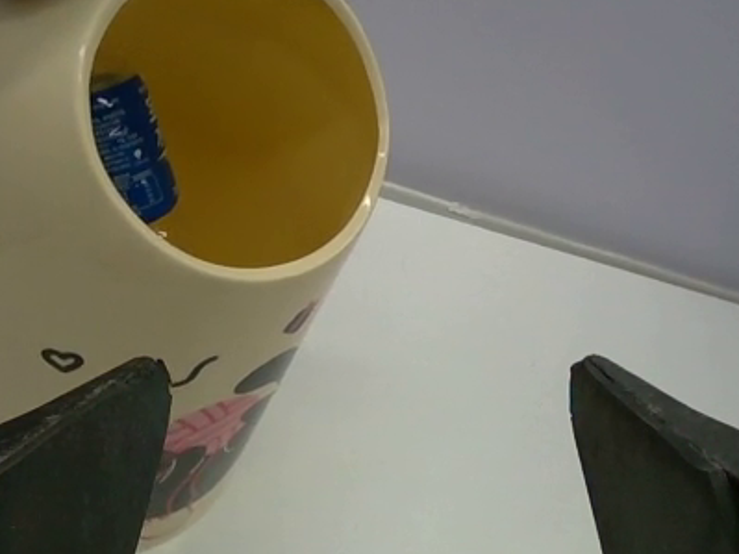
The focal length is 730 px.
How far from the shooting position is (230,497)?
0.494 m

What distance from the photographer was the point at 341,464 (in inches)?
21.52

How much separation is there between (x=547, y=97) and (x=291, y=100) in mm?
466

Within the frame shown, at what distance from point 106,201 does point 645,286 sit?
0.786 metres

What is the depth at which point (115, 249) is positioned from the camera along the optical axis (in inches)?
10.07

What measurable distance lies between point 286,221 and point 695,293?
72.4 cm

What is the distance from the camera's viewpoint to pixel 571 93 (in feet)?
2.497

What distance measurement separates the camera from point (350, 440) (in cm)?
56.4

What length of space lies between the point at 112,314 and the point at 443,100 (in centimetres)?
55.1

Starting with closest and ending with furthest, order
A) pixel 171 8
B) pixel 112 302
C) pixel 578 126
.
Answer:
1. pixel 112 302
2. pixel 171 8
3. pixel 578 126

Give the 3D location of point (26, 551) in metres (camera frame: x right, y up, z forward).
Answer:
(-0.044, -0.036, 0.094)

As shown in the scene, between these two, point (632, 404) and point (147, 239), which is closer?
point (632, 404)

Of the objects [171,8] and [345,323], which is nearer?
[171,8]

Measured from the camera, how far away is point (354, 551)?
50.3 centimetres

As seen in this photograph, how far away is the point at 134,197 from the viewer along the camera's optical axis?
0.355 m

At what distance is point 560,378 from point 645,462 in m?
0.629

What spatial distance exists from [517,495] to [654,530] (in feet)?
1.700

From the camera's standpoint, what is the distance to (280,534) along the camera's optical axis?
0.490 metres

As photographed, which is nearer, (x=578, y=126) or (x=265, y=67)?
(x=265, y=67)

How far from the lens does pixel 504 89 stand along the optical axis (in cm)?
75.4

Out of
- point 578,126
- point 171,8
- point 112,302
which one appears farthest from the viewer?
point 578,126

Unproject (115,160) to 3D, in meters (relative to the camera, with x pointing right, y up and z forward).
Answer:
(-0.119, 0.055, 0.345)

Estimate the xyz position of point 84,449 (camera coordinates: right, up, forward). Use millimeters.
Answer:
(-43, -26, 111)
